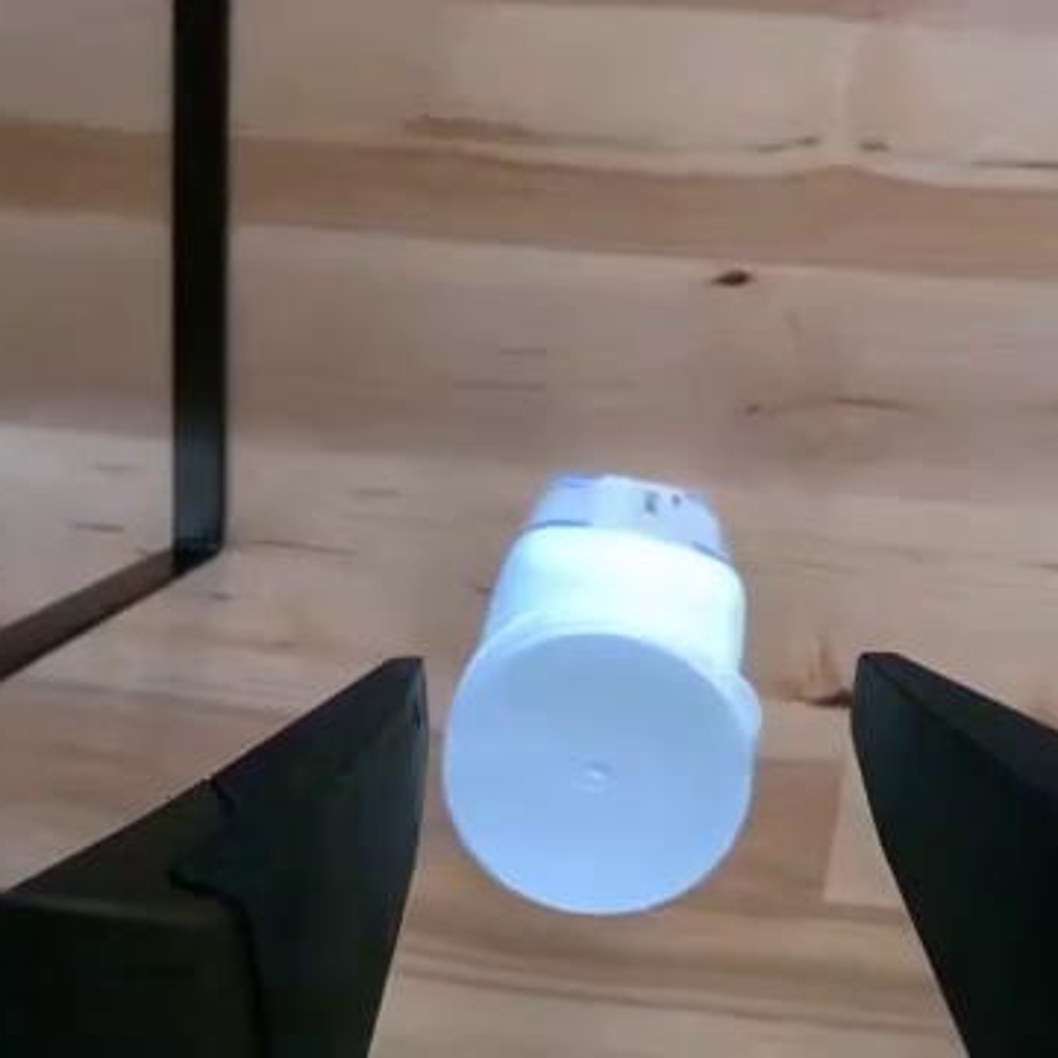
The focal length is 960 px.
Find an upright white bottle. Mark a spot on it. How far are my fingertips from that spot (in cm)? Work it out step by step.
Where the fingertips would meet: at (658, 692), depth ≈ 10.9 cm
Upright white bottle: at (598, 739), depth ≈ 11.9 cm
Ahead = object depth - fingertip depth = 11.9 - 10.9 = 1.0 cm
Right of the fingertips ≈ -0.7 cm
Down from the fingertips ≈ 0.8 cm
Straight-line distance = sqrt(ahead^2 + right^2 + down^2) = sqrt(1.0^2 + (-0.7)^2 + 0.8^2) = 1.5 cm
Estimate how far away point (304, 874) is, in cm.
6.7
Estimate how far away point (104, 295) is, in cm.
19.9
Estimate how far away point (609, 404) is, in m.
0.194
